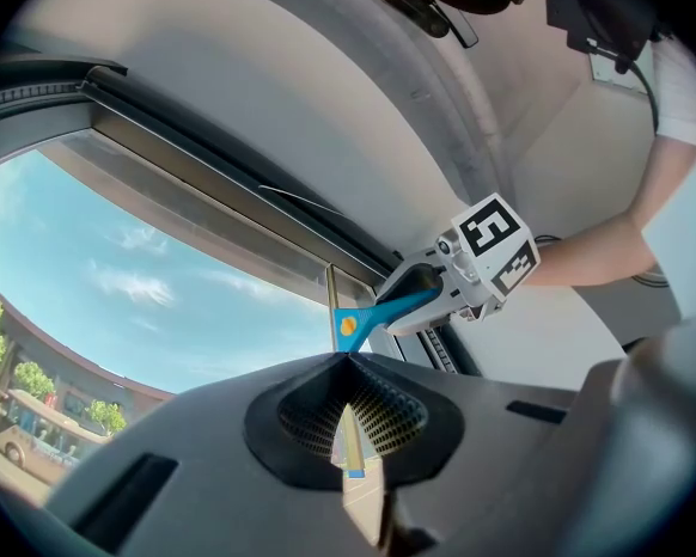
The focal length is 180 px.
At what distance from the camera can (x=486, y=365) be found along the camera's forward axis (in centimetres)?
29.9

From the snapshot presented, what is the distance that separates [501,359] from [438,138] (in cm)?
70.5

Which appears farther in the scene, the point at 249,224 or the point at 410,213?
the point at 410,213

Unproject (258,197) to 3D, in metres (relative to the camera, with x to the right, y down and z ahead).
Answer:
(-0.135, -0.121, 0.240)

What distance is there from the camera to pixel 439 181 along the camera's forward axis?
1.408 ft

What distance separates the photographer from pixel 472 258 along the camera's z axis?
6.13 inches

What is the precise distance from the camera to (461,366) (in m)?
0.319

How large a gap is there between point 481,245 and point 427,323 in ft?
0.338

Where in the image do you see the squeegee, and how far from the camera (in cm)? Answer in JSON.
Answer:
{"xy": [366, 320], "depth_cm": 23.1}

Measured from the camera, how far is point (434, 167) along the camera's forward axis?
15.80 inches

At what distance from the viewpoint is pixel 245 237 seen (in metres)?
0.355

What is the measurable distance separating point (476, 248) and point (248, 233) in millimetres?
401

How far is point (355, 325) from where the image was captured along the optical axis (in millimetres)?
237

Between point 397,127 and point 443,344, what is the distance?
0.481 m

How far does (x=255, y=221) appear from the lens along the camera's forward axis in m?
0.319

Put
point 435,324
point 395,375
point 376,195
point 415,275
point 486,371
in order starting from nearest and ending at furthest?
point 395,375 < point 435,324 < point 415,275 < point 486,371 < point 376,195

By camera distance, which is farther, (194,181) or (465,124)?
(465,124)

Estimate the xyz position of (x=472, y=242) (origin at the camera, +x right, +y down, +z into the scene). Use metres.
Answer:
(0.127, -0.036, 0.161)
